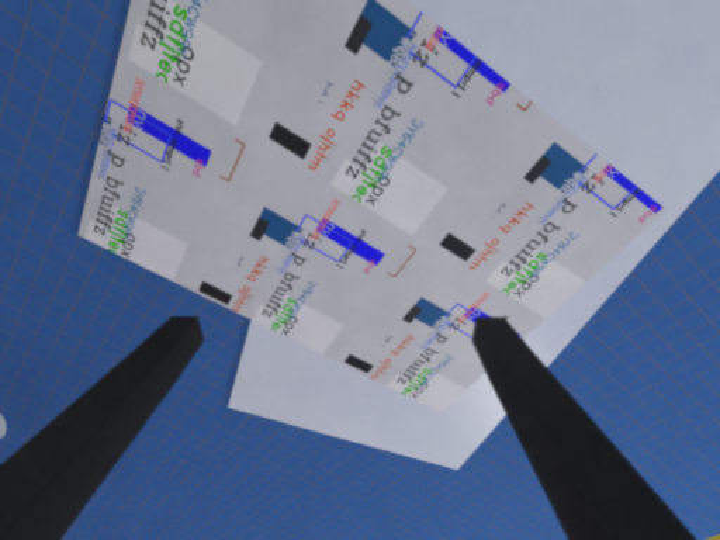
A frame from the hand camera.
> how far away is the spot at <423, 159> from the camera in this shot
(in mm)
186
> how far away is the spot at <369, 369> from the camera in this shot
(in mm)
262
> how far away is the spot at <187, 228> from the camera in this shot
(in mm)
211
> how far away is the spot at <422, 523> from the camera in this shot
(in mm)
372
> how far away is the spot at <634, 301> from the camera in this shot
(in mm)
228
